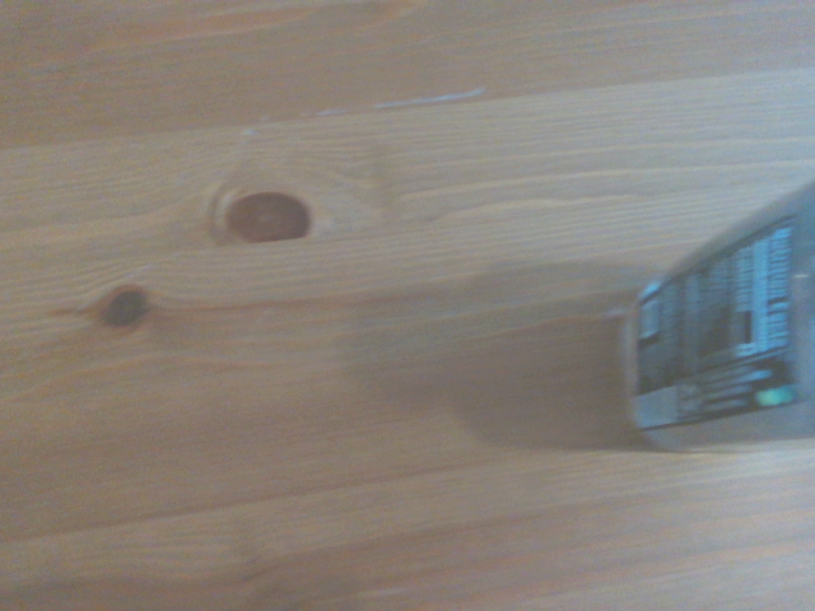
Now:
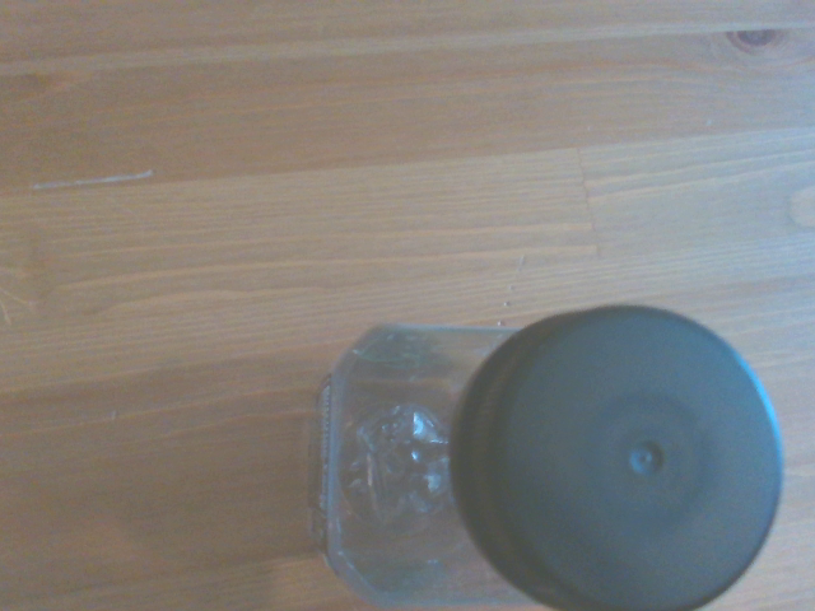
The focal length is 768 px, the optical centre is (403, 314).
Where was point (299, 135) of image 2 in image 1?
[613, 55]
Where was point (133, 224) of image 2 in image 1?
[464, 139]
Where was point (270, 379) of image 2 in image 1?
[593, 285]
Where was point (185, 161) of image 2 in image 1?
[508, 80]
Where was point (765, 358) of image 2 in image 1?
out of view
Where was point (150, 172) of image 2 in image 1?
[478, 91]
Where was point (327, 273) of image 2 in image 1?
[643, 185]
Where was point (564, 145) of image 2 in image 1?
out of view
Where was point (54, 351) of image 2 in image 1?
[400, 253]
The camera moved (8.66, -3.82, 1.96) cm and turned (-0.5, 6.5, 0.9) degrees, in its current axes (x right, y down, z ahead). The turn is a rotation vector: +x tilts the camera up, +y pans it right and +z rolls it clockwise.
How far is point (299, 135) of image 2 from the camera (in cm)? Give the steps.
In image 1: (613, 55)
Lens distortion: small
With the camera's turn undone = (613, 55) rotated by (0.5, -6.5, -0.9) degrees = (518, 51)
Parallax in x = 518 - 299 = 219 px
Pixels from centre = 518 - 403 = 115 px
Depth = (focal length * move right - pixels from centre * move ahead) / parallax = (768 * 8.66 - 115 * 1.96) / 219 = (6650.88 - 225.4) / 219 = 6425.48 / 219 = 29.3 cm
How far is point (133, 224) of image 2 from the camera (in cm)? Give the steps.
In image 1: (464, 139)
Lens distortion: small
With the camera's turn undone = (464, 139) rotated by (0.5, -6.5, -0.9) degrees = (374, 132)
Parallax in x = 374 - 133 = 241 px
Pixels from centre = 374 - 403 = -29 px
Depth = (focal length * move right - pixels from centre * move ahead) / parallax = (768 * 8.66 - (-29) * 1.96) / 241 = (6650.88 - (-56.84)) / 241 = 6707.72 / 241 = 27.8 cm
